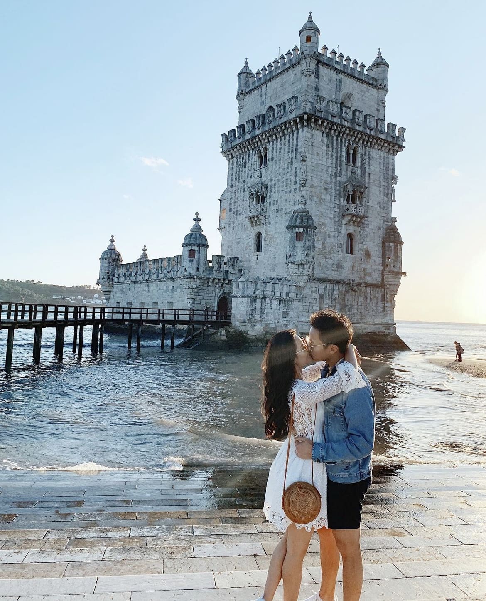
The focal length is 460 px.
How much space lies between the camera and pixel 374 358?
27453 mm

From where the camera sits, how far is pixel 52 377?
1881 centimetres

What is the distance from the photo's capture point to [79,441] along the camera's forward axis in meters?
9.09

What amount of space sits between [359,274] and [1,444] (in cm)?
2626

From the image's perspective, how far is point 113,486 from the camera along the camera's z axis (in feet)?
17.0

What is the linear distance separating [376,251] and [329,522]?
31.3 meters

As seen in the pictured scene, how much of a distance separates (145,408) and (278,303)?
16460 millimetres

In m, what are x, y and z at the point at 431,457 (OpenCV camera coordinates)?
(3.38, 2.81, 8.23)

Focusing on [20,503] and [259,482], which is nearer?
[20,503]

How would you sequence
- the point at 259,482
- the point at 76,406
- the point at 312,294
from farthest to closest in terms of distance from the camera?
the point at 312,294
the point at 76,406
the point at 259,482

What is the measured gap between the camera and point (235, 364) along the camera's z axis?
74.9 ft

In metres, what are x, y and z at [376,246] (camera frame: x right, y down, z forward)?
(9.45, -3.78, 32.41)

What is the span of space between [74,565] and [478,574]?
2708 mm

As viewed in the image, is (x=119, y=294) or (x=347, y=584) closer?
(x=347, y=584)

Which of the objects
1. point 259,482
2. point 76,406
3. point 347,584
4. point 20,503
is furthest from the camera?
point 76,406

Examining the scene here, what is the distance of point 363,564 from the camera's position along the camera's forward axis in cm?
323

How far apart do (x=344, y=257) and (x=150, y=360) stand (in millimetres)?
14453

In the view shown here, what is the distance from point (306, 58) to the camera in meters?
29.1

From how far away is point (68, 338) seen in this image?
157 feet

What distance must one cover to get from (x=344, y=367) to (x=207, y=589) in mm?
1590

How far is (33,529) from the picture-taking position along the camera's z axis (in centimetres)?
380

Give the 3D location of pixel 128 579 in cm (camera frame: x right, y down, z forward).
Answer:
(-72, 176, 289)

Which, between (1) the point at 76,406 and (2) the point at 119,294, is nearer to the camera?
(1) the point at 76,406
